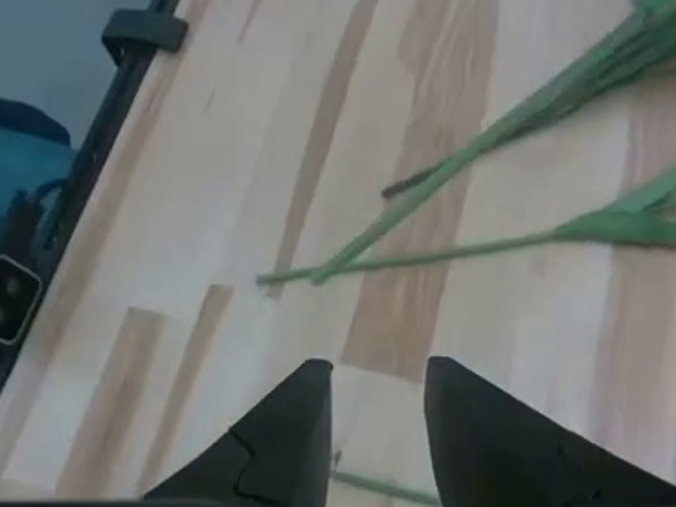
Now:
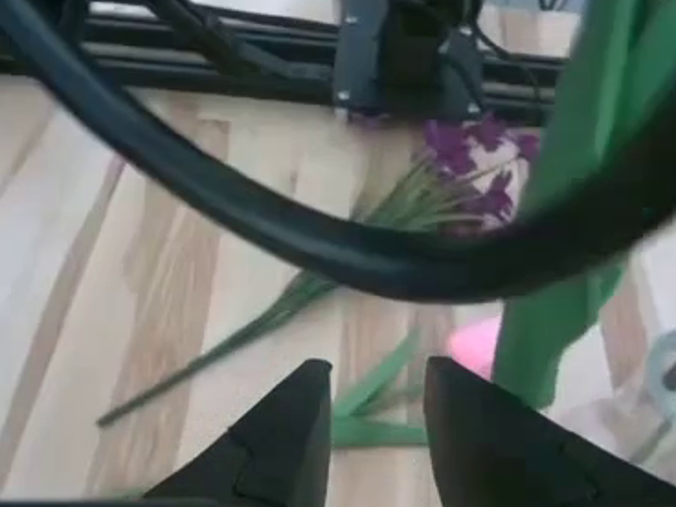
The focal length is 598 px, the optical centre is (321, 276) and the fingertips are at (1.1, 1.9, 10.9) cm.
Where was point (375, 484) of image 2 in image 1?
[658, 289]
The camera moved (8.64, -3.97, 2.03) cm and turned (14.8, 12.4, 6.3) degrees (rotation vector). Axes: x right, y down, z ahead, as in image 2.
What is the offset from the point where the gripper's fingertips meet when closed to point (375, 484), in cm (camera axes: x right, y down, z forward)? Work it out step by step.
Same point in image 1: (658, 289)
Lens distortion: small
Without the rotation = (658, 289) rotated by (-14.8, -12.4, -6.3) degrees = (519, 411)
Parallax in x = 519 − 375 = 144 px
Pixels from centre = 519 − 321 = 198 px
Depth = (focal length × move right − pixels from centre × move ahead) ÷ parallax = (598 × 8.64 − 198 × 2.03) ÷ 144 = (5166.72 − 401.94) ÷ 144 = 4764.78 ÷ 144 = 33.1 cm
Right of the camera = (x − centre x) × depth ÷ focal length = (375 − 321) × 33.1 ÷ 598 = 3.0 cm
Down from the camera = (y − centre y) × depth ÷ focal length = (484 − 276) × 33.1 ÷ 598 = 11.5 cm
Offset = (right, down, depth) − fingertips = (3.0, 11.5, 33.1) − (1.1, 1.9, 10.9) = (1.9, 9.6, 22.2) cm
Would closing now pinch that exact spot? no
